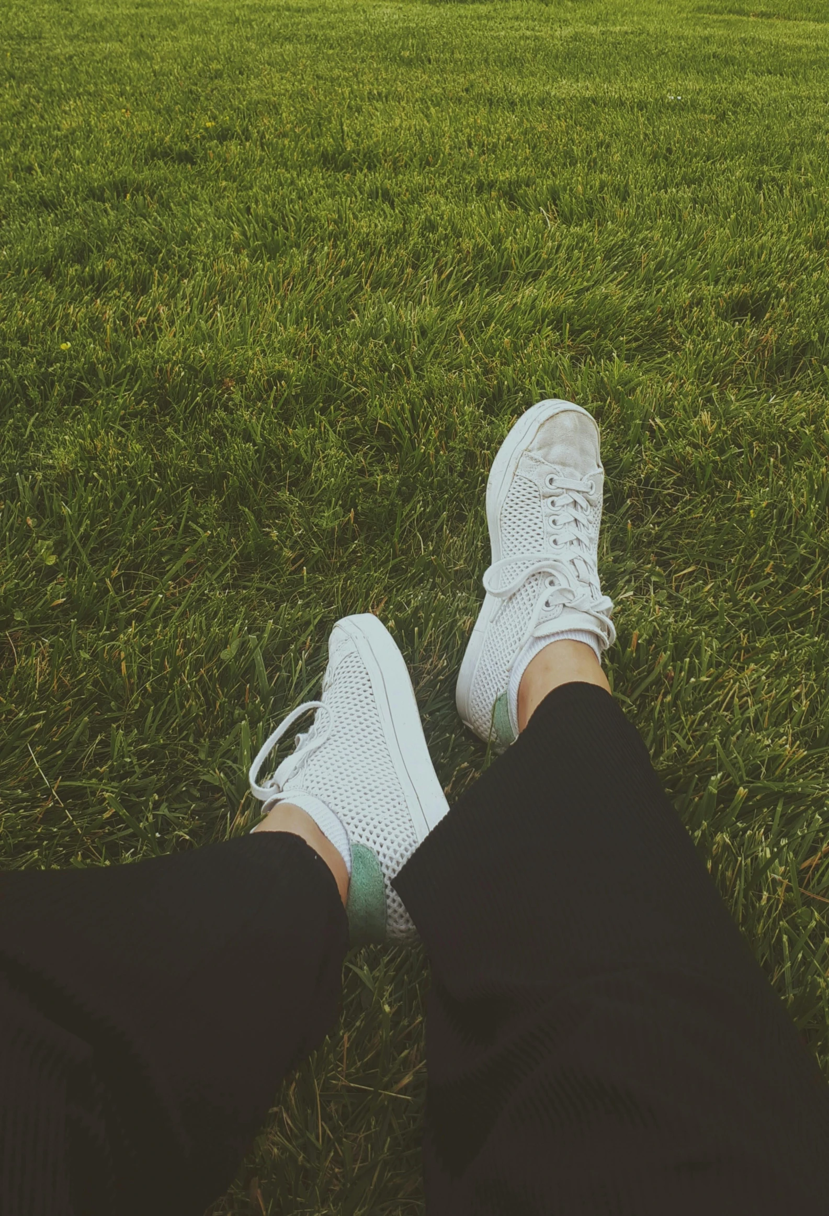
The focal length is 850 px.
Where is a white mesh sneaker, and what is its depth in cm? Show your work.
Pixel: (536, 556)
Endpoints: (495, 743), (570, 403)
Size in the image = √((570 − 495)² + (743 − 403)²) = 348 px
Actual size ≈ 25.7 cm
Distance from the camera = focal length × actual size / size in the image = 850 × 25.7 / 348 = 62.8 cm
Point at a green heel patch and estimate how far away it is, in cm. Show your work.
Pixel: (366, 898)
Endpoints: (364, 844), (367, 945)
Size in the image = √((367 − 364)² + (945 − 844)²) = 101 px
Actual size ≈ 5.2 cm
Distance from the camera = focal length × actual size / size in the image = 850 × 5.2 / 101 = 43.8 cm
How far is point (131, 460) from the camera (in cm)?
66.2
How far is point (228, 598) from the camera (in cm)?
59.6
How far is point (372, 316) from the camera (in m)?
0.80
